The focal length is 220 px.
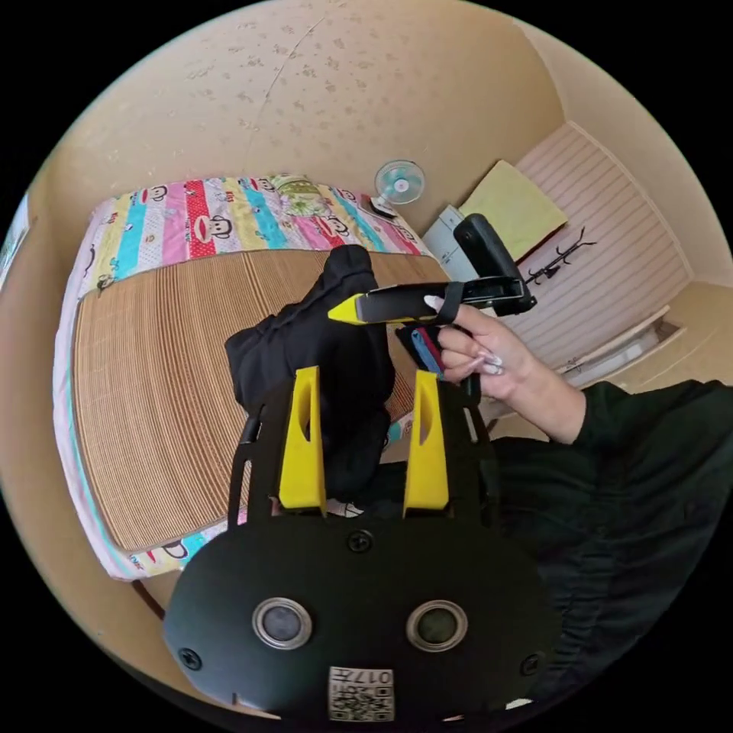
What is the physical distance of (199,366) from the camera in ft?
1.499

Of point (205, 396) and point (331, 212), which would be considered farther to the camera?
point (331, 212)

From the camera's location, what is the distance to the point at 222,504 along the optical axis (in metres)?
0.356

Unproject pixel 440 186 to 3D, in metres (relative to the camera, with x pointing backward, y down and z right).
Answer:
(-1.737, -2.029, 0.766)

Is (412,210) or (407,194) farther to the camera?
(412,210)

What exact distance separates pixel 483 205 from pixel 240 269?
2767 millimetres

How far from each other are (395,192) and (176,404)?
1825 millimetres

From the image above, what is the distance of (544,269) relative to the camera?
6.163ft

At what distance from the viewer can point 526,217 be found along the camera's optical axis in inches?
64.97

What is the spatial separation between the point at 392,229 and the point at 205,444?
5.544 feet

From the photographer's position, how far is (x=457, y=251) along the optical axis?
7.160 ft

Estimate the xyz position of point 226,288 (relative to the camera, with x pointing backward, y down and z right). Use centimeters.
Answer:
(-58.1, -28.1, -47.0)

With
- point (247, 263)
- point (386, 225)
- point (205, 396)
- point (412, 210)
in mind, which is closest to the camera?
point (205, 396)

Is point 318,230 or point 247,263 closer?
point 247,263

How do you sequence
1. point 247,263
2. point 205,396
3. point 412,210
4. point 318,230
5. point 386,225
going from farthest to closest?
point 412,210, point 386,225, point 318,230, point 247,263, point 205,396

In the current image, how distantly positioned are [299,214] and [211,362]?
96.0 centimetres

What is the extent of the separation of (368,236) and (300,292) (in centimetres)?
74.4

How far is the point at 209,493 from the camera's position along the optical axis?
0.353 metres

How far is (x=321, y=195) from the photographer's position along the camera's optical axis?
1069 millimetres

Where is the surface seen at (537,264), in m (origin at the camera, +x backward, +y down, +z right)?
(-1.953, -1.332, 2.027)

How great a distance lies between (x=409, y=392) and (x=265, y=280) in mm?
648

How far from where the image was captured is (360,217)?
1.253m

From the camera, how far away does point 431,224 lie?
230.8 centimetres
